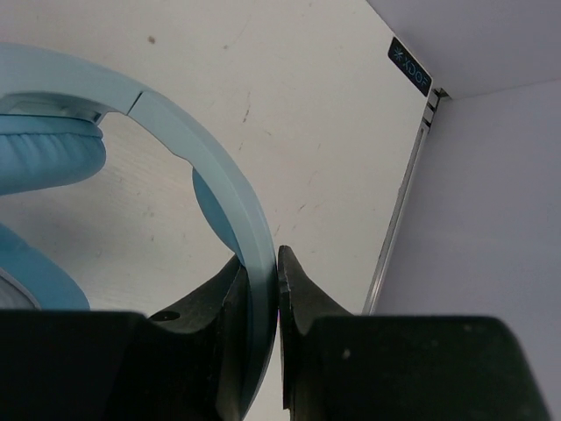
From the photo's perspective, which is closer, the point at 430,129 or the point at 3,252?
the point at 3,252

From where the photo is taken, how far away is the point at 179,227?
337mm

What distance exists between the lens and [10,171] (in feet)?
0.361

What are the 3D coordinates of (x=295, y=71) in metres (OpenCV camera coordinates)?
(0.018, -0.168, 0.399)

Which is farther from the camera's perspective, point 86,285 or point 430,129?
point 430,129

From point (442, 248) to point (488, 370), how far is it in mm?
534

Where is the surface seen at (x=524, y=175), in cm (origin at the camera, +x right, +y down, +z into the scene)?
(33.3, -5.5, 46.4)

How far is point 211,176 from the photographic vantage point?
107 mm

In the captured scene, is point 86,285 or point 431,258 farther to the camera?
point 431,258

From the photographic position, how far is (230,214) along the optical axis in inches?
4.27

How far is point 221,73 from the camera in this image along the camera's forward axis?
13.72 inches

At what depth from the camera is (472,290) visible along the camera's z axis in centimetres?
46.4

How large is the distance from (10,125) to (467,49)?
0.554m

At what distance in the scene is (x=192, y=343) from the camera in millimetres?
48

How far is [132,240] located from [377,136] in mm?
351

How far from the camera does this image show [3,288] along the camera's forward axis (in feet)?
0.582

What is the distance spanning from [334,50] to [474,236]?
0.321 meters
